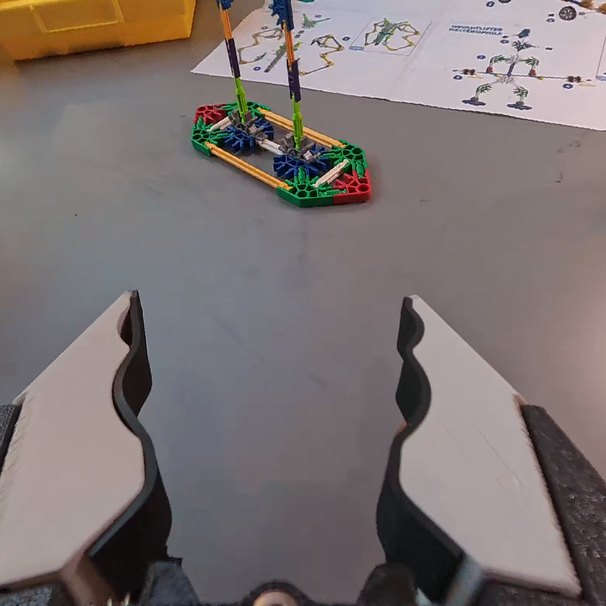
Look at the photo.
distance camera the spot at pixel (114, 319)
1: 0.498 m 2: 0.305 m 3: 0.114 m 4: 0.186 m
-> 3
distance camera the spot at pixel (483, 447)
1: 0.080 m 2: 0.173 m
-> 1
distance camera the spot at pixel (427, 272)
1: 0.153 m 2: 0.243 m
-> 2
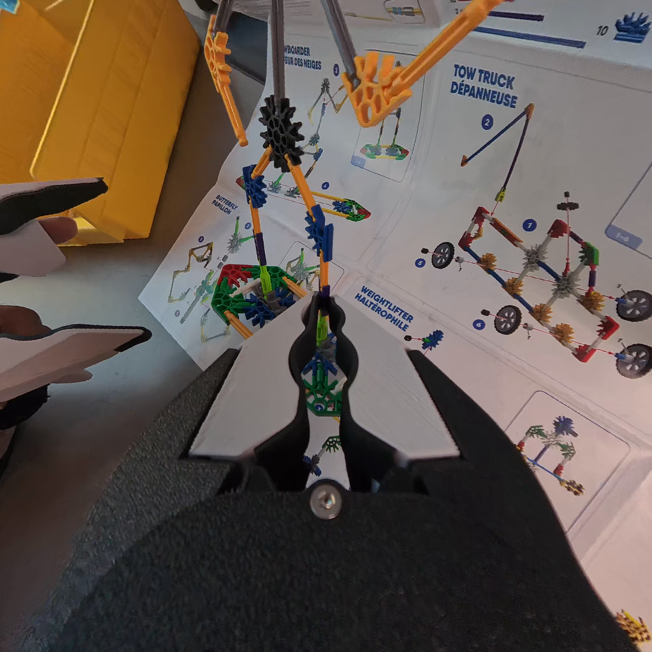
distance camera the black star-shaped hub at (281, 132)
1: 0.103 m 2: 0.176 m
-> 1
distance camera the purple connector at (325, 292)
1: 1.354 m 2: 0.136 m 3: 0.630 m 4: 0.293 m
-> 2
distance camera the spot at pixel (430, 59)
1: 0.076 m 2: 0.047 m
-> 1
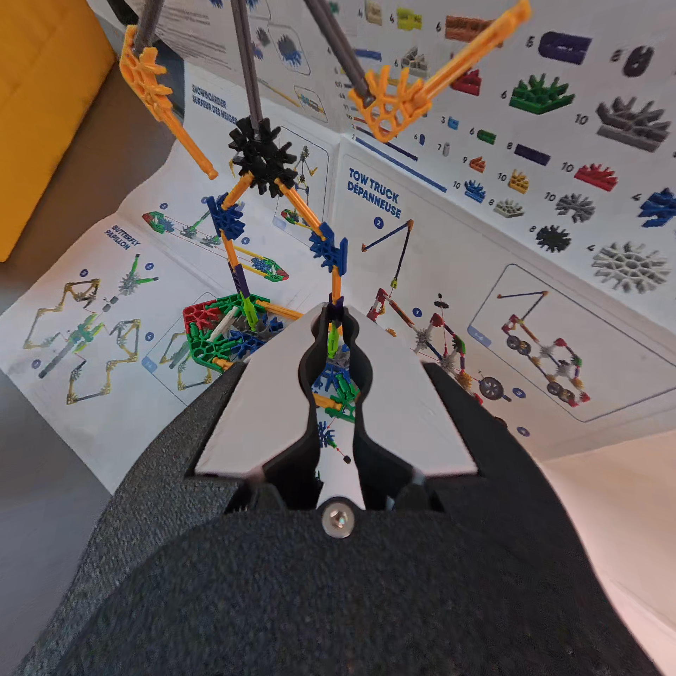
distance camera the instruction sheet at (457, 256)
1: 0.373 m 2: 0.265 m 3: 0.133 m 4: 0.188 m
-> 3
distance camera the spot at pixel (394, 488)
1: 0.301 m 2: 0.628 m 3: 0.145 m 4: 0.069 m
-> 4
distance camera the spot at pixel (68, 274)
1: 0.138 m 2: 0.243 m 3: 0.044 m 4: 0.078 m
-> 2
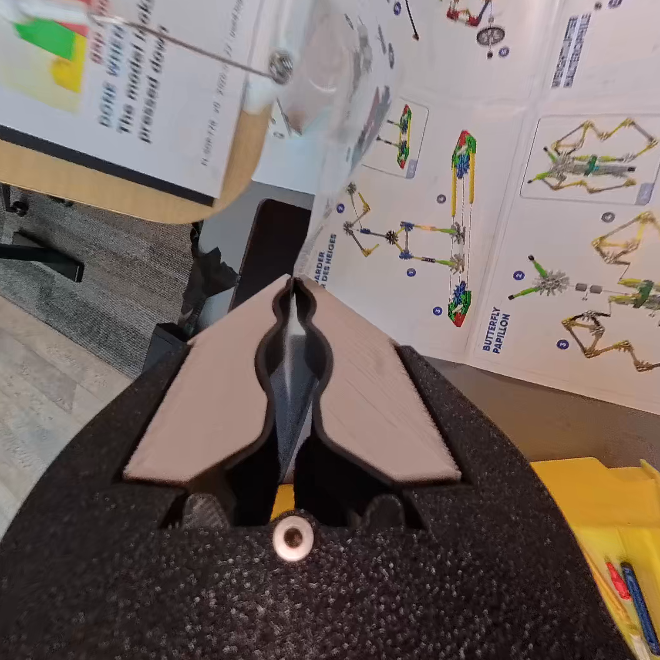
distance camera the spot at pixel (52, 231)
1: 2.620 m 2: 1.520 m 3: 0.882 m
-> 2
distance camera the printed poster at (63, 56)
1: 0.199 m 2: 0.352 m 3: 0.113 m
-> 3
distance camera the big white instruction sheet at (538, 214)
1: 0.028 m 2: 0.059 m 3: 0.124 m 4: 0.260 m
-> 4
